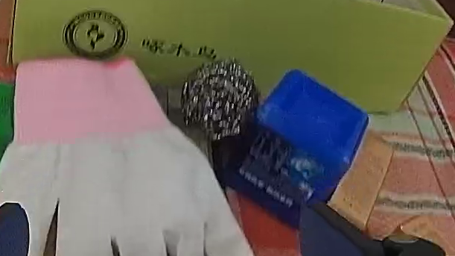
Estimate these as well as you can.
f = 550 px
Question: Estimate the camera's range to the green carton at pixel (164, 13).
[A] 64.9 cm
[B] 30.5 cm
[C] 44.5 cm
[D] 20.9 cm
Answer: B

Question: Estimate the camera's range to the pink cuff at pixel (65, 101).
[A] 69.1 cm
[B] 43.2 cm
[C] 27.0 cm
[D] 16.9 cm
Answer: C

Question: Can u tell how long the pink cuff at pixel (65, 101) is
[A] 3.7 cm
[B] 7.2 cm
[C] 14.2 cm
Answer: B

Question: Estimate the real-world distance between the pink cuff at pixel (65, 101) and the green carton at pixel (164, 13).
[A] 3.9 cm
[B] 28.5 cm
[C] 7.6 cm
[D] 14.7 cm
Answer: C

